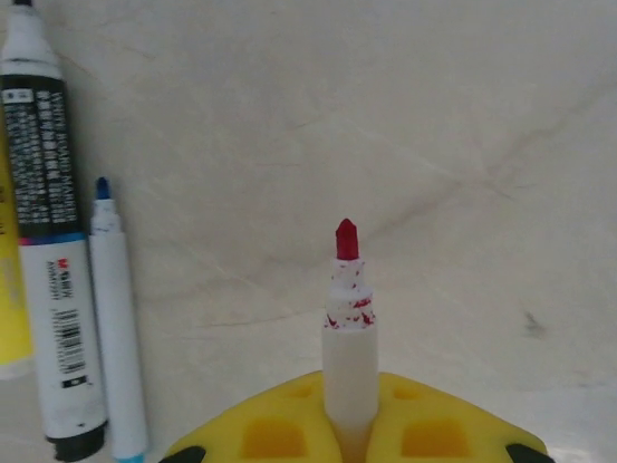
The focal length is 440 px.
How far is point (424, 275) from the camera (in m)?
0.13
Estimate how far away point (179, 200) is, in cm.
13.0
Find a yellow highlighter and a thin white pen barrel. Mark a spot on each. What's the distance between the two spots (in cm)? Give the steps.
Yellow highlighter: pixel (20, 350), depth ≈ 12.1 cm
Thin white pen barrel: pixel (109, 258), depth ≈ 12.3 cm
Difference across the image ≈ 3.5 cm
Depth difference = 12.3 - 12.1 = 0.2 cm
Total distance = sqrt(difference across the image^2 + depth difference^2) = sqrt(3.5^2 + 0.2^2) = 3.5 cm
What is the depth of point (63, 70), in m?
0.12
